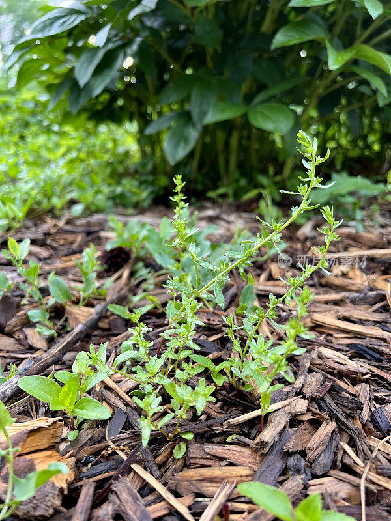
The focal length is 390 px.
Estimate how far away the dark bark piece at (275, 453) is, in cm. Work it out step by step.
Edges: (292, 428), (264, 483)
Physical size: about 3.2 cm
Size in pixels = sqrt((292 - 264)^2 + (483 - 428)^2) = 62 px
Distance = focal length * physical size / size in pixels = 390 * 3.2 / 62 = 20.1 cm
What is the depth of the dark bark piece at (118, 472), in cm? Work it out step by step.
Edges: (140, 446), (92, 506)
Physical size: about 4.0 cm
Size in pixels = sqrt((140 - 92)^2 + (506 - 446)^2) = 77 px
Distance = focal length * physical size / size in pixels = 390 * 4.0 / 77 = 20.3 cm
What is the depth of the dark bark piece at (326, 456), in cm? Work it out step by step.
Edges: (338, 433), (312, 474)
Physical size: about 2.6 cm
Size in pixels = sqrt((338 - 312)^2 + (474 - 433)^2) = 49 px
Distance = focal length * physical size / size in pixels = 390 * 2.6 / 49 = 20.7 cm
